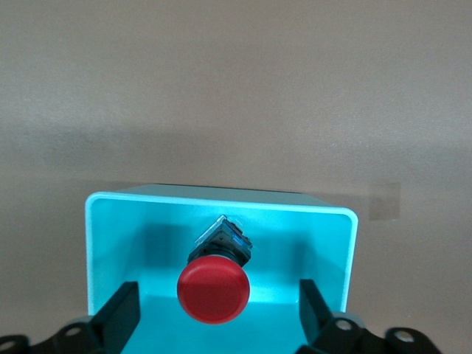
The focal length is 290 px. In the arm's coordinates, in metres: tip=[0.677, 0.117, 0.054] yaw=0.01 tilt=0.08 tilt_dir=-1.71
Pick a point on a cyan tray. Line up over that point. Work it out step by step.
Cyan tray: at (221, 203)
Where the gripper would land: (220, 288)
Gap right in the image ≈ 0.001 m
Gap up in the image ≈ 0.048 m
Image right, in the arm's axes = (cos(yaw), sin(yaw)) = (cos(0.01), sin(0.01)) = (1.000, 0.010)
Image up, in the arm's axes = (-sin(yaw), cos(yaw)) = (-0.010, 1.000)
Move = gap right × image right + gap up × image up = 0.001 × (1.000, 0.010) + 0.048 × (-0.010, 1.000) = (0.001, 0.048) m
Target = tip + move = (0.677, 0.117) + (0.001, 0.048) = (0.678, 0.165) m
Distance to move = √(0.001² + 0.048²) = 0.048 m
Lined up to begin with (within 0.02 m)? 0.048 ≥ 0.02, so no
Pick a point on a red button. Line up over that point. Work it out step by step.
Red button: at (212, 288)
Where the gripper would land: (220, 288)
Gap right in the image ≈ -0.003 m
Gap up in the image ≈ 0.005 m
Image right, in the arm's axes = (cos(yaw), sin(yaw)) = (cos(0.01), sin(0.01)) = (1.000, 0.010)
Image up, in the arm's axes = (-sin(yaw), cos(yaw)) = (-0.010, 1.000)
Move = gap right × image right + gap up × image up = -0.003 × (1.000, 0.010) + 0.005 × (-0.010, 1.000) = (-0.003, 0.005) m
Target = tip + move = (0.677, 0.117) + (-0.003, 0.005) = (0.674, 0.122) m
Distance to move = √((-0.003)² + 0.005²) = 0.006 m
Lined up to begin with (within 0.02 m)? 0.006 < 0.02, so yes
